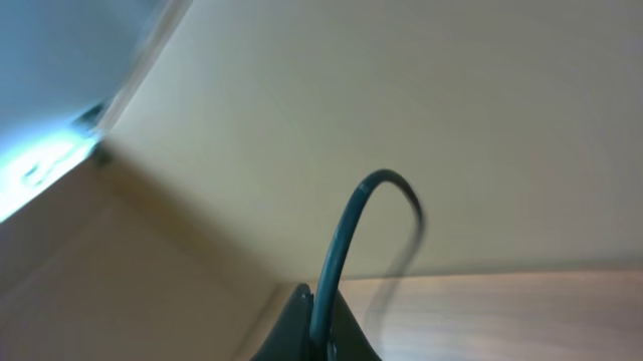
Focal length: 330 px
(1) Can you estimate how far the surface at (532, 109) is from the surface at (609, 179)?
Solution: Estimated: 154 millimeters.
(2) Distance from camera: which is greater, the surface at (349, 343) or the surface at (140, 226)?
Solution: The surface at (140, 226) is deeper.
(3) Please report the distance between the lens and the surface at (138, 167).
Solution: Roughly 969 millimeters.
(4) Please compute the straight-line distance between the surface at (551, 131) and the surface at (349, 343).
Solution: They're about 492 millimeters apart.
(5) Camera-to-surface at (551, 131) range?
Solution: Somewhere near 433 millimeters.
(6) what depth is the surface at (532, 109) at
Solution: Approximately 423 millimeters.
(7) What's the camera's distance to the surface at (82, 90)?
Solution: Depth: 953 millimeters.
